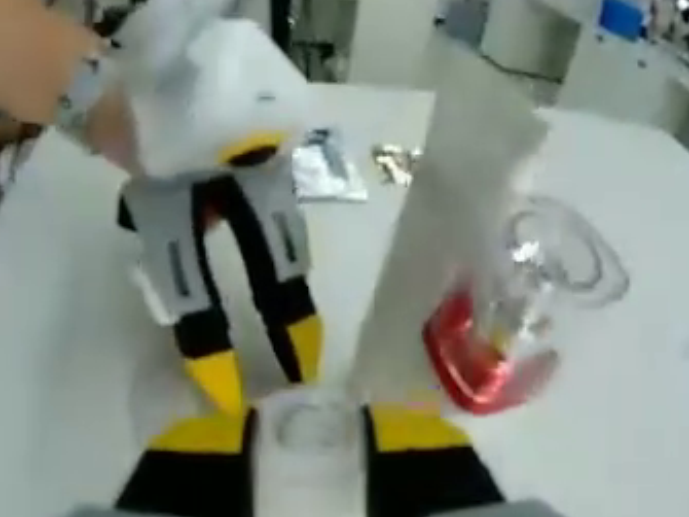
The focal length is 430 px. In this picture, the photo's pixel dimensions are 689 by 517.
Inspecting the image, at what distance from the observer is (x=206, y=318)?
0.626 feet

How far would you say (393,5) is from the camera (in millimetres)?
1765

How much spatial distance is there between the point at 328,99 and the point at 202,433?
526 millimetres

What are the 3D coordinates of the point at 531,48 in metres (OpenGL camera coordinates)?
(1.483, 1.575, -2.832)

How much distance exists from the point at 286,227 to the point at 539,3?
11.004ft

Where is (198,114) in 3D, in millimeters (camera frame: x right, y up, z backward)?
(-51, 50, -139)

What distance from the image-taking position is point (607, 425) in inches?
10.52

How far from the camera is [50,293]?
10.19 inches

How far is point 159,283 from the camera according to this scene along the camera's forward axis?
18.1 cm

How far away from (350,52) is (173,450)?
208.6cm

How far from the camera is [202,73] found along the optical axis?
0.447 ft

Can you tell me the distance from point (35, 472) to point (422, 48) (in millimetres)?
2169

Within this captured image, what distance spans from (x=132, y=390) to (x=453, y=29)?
3973 mm

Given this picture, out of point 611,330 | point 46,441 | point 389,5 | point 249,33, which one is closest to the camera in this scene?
point 249,33

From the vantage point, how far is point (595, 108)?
2.230m

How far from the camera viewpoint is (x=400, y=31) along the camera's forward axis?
72.91 inches

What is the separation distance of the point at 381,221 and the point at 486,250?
0.267 meters

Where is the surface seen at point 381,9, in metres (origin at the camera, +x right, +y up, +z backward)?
(0.192, 1.151, -1.770)

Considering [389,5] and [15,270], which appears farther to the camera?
[389,5]

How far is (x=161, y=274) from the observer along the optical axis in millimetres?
182

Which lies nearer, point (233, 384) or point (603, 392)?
point (233, 384)

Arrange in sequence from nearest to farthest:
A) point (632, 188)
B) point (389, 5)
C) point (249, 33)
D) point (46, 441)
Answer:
point (249, 33) < point (46, 441) < point (632, 188) < point (389, 5)

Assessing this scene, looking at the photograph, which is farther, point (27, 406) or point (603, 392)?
point (603, 392)
